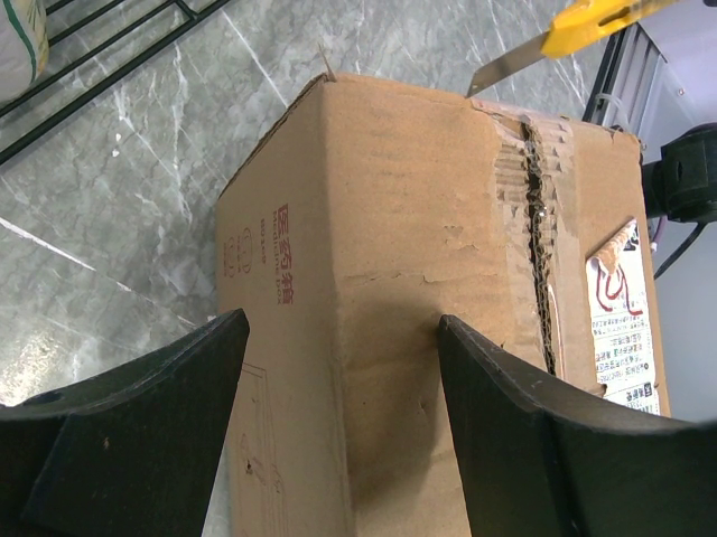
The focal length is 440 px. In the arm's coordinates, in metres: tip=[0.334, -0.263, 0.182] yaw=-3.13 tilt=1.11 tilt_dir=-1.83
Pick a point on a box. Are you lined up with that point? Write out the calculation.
Box: pixel (394, 206)
Where the gripper would land, going straight down: (339, 323)
Error right in the picture: about 0.011 m
Error up in the picture: about 0.039 m
Picture right, in the arm's axes = (cos(yaw), sin(yaw)) = (cos(-3.13), sin(-3.13)) = (-1.000, -0.012)
Picture up, in the arm's axes = (-sin(yaw), cos(yaw)) = (0.012, -1.000)
Move = error right * picture right + error up * picture up = 0.011 * (-1.000, -0.012) + 0.039 * (0.012, -1.000) = (-0.011, -0.039) m
Target = tip + move = (0.334, -0.263) + (-0.011, -0.039) = (0.323, -0.302) m
Length of the move = sqrt((-0.011)^2 + (-0.039)^2) = 0.041 m
Lined up (within 0.02 m)? 0.041 >= 0.02, so no
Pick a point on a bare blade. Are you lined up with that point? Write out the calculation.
Bare blade: pixel (527, 55)
Where the gripper would land, going straight down: (339, 323)
Error right in the picture: about 0.051 m
Error up in the picture: about 0.094 m
Picture right, in the arm's axes = (cos(yaw), sin(yaw)) = (cos(-3.13), sin(-3.13)) = (-1.000, -0.012)
Picture up, in the arm's axes = (-sin(yaw), cos(yaw)) = (0.012, -1.000)
Move = error right * picture right + error up * picture up = 0.051 * (-1.000, -0.012) + 0.094 * (0.012, -1.000) = (-0.050, -0.095) m
Target = tip + move = (0.334, -0.263) + (-0.050, -0.095) = (0.284, -0.358) m
Length of the move = sqrt((-0.050)^2 + (-0.095)^2) = 0.107 m
Lined up (within 0.02 m)? 0.107 >= 0.02, so no
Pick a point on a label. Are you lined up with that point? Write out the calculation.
Label: pixel (618, 293)
Where the gripper would land, going straight down: (339, 323)
Error right in the picture: about 0.139 m
Error up in the picture: about 0.018 m
Picture right, in the arm's axes = (cos(yaw), sin(yaw)) = (cos(-3.13), sin(-3.13)) = (-1.000, -0.012)
Picture up, in the arm's axes = (-sin(yaw), cos(yaw)) = (0.012, -1.000)
Move = error right * picture right + error up * picture up = 0.139 * (-1.000, -0.012) + 0.018 * (0.012, -1.000) = (-0.139, -0.020) m
Target = tip + move = (0.334, -0.263) + (-0.139, -0.020) = (0.195, -0.283) m
Length of the move = sqrt((-0.139)^2 + (-0.020)^2) = 0.140 m
Lined up (within 0.02 m)? 0.140 >= 0.02, so no
